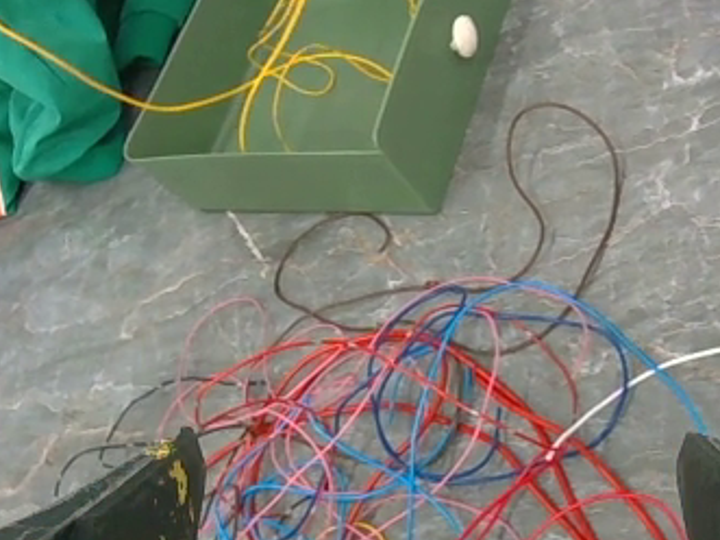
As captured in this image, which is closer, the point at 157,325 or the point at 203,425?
the point at 203,425

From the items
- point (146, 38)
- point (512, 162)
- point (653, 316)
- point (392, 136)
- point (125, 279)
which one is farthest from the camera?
point (146, 38)

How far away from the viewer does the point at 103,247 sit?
608 millimetres

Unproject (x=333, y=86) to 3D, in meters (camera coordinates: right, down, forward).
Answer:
(-0.015, -0.116, 0.558)

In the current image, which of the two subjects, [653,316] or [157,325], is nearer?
[653,316]

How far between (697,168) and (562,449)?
14.7cm

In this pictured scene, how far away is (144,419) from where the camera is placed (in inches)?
19.65

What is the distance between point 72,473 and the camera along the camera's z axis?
50.9cm

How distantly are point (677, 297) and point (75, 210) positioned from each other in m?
0.45

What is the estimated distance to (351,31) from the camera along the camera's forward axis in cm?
57.7

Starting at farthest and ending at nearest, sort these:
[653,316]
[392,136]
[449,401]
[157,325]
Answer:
1. [157,325]
2. [392,136]
3. [449,401]
4. [653,316]

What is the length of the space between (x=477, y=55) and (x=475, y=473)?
238 mm

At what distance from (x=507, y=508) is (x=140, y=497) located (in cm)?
25.9

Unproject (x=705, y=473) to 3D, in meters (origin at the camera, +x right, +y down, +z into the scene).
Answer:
(0.055, 0.032, 0.129)

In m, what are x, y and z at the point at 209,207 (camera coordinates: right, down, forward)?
(-0.093, -0.038, 0.554)

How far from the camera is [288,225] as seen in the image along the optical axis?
517mm

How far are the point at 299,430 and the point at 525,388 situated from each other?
0.392ft

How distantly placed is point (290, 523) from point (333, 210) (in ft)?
0.59

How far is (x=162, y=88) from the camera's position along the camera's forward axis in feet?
1.82

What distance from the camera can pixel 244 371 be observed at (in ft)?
1.56

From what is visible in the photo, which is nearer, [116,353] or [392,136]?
[392,136]

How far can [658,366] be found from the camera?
346mm

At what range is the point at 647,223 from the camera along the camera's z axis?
1.268ft
